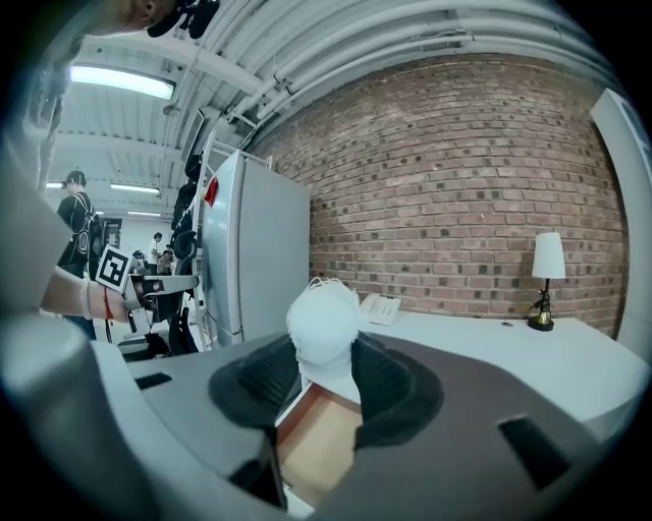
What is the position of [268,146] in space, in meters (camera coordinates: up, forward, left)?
(1.290, 1.473, 0.645)

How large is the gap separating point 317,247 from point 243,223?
21.19 inches

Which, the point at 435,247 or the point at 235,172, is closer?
the point at 235,172

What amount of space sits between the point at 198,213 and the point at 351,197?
1.030 meters

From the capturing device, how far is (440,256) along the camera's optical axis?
0.636 metres

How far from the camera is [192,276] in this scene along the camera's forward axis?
0.243 meters

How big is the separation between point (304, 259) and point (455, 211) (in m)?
0.888

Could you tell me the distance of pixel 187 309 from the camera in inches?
28.14

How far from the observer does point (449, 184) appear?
0.590 meters

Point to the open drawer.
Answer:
(316, 437)

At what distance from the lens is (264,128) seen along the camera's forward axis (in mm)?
1496

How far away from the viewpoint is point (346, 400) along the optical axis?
32.6 cm

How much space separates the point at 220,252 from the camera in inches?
24.16

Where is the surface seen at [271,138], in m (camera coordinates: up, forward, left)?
(1.372, 1.448, 0.610)

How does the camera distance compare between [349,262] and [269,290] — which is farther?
[349,262]

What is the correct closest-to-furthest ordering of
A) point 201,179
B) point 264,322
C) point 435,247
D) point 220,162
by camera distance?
point 435,247, point 264,322, point 201,179, point 220,162

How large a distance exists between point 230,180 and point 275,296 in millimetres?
609

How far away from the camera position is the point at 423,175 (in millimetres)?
662
